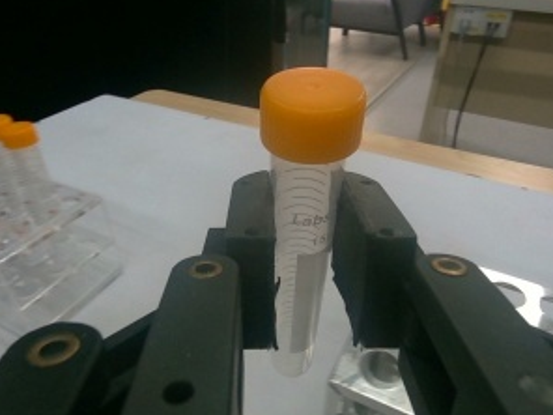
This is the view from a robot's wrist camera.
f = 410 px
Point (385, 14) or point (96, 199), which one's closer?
point (96, 199)
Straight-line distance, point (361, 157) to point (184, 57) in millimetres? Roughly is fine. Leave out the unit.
1082
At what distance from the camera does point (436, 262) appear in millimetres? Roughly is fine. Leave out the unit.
74
